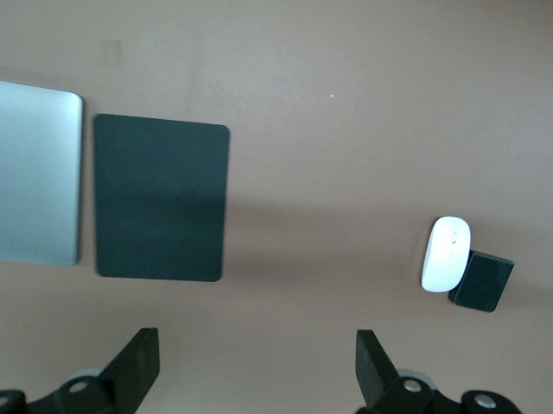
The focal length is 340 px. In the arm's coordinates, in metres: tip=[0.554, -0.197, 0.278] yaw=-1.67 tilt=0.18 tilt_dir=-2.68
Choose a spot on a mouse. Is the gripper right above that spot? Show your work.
Mouse: pixel (447, 252)
Going straight down, the gripper lands at: (250, 207)
Gap right in the image ~ 0.269 m
Gap up in the image ~ -0.072 m
Image right, in the arm's axes = (cos(yaw), sin(yaw)) = (cos(-1.67), sin(-1.67)) = (-0.099, -0.995)
Image up, in the arm's axes = (-sin(yaw), cos(yaw)) = (0.995, -0.099)
Move = gap right * image right + gap up * image up = 0.269 * (-0.099, -0.995) + (-0.072) * (0.995, -0.099) = (-0.098, -0.261) m
New position = tip + move = (0.554, -0.197) + (-0.098, -0.261) = (0.456, -0.458) m
Distance to move = sqrt((-0.098)**2 + (-0.261)**2) = 0.279 m
Lined up (within 0.02 m)? 0.279 >= 0.02, so no
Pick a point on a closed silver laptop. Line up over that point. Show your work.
Closed silver laptop: pixel (39, 177)
Going straight down, the gripper lands at: (250, 207)
Gap right in the image ~ -0.248 m
Gap up in the image ~ 0.050 m
Image right, in the arm's axes = (cos(yaw), sin(yaw)) = (cos(-1.67), sin(-1.67)) = (-0.099, -0.995)
Image up, in the arm's axes = (-sin(yaw), cos(yaw)) = (0.995, -0.099)
Move = gap right * image right + gap up * image up = -0.248 * (-0.099, -0.995) + 0.050 * (0.995, -0.099) = (0.074, 0.242) m
New position = tip + move = (0.554, -0.197) + (0.074, 0.242) = (0.628, 0.045) m
Distance to move = sqrt(0.074**2 + 0.242**2) = 0.253 m
Already lined up (within 0.02 m)? 0.253 >= 0.02, so no
